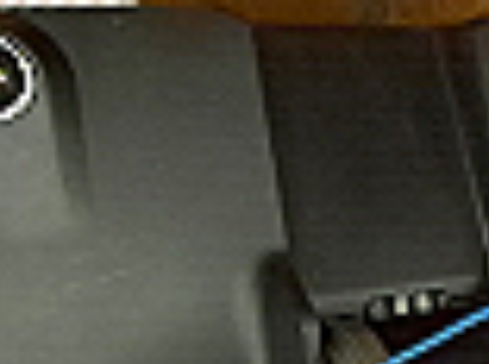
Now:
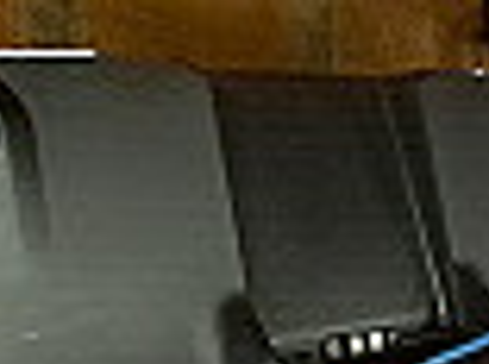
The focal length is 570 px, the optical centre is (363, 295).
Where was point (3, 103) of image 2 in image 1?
[45, 54]
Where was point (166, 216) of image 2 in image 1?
[205, 169]
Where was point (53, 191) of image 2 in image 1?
[93, 142]
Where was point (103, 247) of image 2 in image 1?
[142, 200]
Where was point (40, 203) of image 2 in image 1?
[81, 155]
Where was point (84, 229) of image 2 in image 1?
[124, 181]
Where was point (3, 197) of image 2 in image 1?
[45, 148]
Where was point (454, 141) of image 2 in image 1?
out of view
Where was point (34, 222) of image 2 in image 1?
[75, 174]
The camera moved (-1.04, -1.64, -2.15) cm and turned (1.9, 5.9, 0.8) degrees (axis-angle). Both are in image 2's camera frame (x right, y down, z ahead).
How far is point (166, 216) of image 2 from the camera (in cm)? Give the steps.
Match in image 1: (205, 169)
Lens distortion: small
Without the rotation = (205, 169) rotated by (-1.9, -5.9, -0.8) degrees = (139, 187)
Disparity in y = 187 - 216 = -29 px
Pixels from centre = 187 - 295 = -108 px
Depth = (focal length × move down - pixels from centre × move ahead) / disparity = (570 × (-1.64) - (-108) × (-2.15)) / (-29) = (-934.8 - 232.2) / (-29) = -1167 / (-29) = 40.2 cm
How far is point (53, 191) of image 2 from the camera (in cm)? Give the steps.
Match in image 1: (93, 142)
Lens distortion: small
Without the rotation = (93, 142) rotated by (-1.9, -5.9, -0.8) degrees = (18, 158)
Disparity in x = 18 - 53 = -35 px
Pixels from centre = 18 - 363 = -345 px
Depth = (focal length × move right - pixels from centre × move ahead) / disparity = (570 × (-1.04) - (-345) × (-2.15)) / (-35) = (-592.8 - 741.75) / (-35) = -1334.55 / (-35) = 38.1 cm
